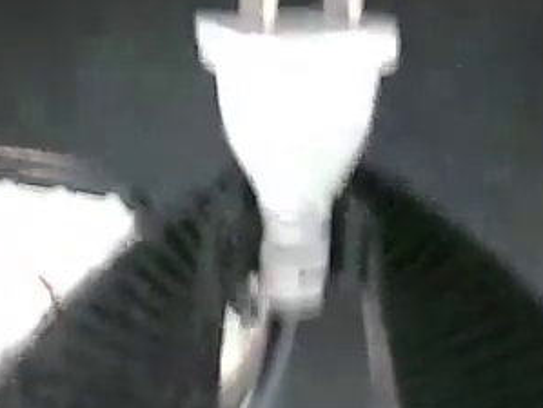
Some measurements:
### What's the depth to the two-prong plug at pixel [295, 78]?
11.3 cm.

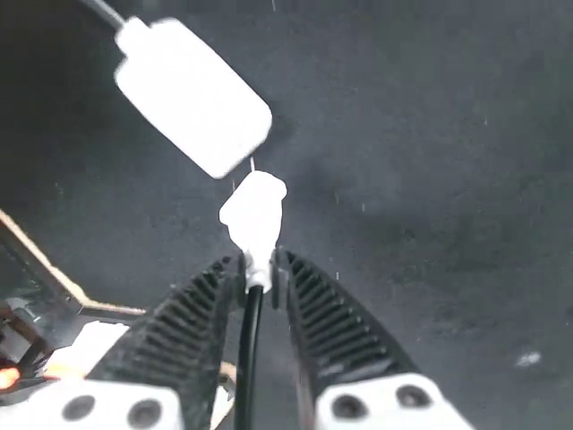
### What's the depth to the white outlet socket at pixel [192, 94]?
15.2 cm.

